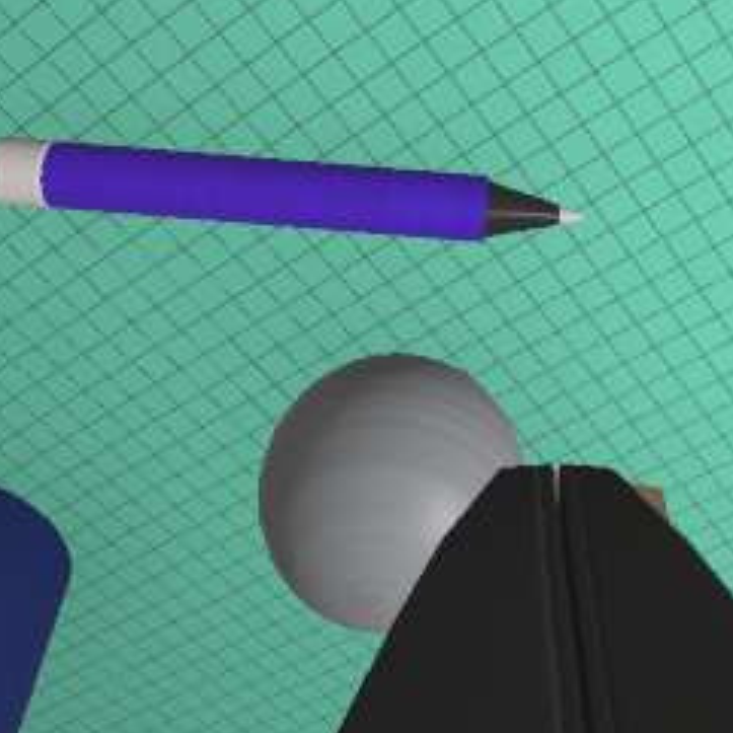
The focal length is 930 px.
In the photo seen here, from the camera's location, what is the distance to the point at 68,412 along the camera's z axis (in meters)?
0.27

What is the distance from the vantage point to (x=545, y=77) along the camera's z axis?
191 mm

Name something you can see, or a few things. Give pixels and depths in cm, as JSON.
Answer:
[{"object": "ball", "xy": [375, 482], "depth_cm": 19.8}, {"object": "marker", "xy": [260, 190], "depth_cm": 20.3}]

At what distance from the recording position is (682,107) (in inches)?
7.48

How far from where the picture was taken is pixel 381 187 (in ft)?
0.66

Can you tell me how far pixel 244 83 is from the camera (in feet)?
0.66
